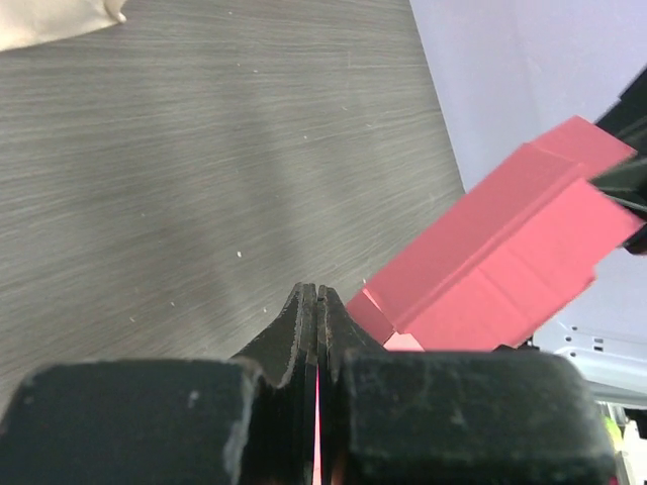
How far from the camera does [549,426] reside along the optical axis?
3.1 centimetres

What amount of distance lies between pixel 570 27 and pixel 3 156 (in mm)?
738

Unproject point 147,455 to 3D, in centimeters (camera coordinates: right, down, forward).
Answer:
(-1.3, 1.6, 2.9)

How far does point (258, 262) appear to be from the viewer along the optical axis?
40.1 centimetres

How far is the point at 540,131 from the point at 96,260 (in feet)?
2.269

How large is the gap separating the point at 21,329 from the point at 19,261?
0.046m

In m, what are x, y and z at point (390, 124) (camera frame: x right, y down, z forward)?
(0.101, -0.183, 0.604)

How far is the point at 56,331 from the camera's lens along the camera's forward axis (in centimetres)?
27.5

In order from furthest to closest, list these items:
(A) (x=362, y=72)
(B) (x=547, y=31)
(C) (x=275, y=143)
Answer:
1. (B) (x=547, y=31)
2. (A) (x=362, y=72)
3. (C) (x=275, y=143)

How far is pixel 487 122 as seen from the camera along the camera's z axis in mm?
722

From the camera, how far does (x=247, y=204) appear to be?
40.2cm

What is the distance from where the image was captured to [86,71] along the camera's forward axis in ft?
1.023

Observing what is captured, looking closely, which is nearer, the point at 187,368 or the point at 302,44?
the point at 187,368

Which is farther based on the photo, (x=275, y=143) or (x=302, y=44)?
(x=302, y=44)

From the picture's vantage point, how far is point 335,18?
1.788 feet

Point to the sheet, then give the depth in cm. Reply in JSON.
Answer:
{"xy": [51, 22], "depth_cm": 28.2}

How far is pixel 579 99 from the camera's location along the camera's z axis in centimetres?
62.5

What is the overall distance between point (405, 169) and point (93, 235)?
17.76 inches
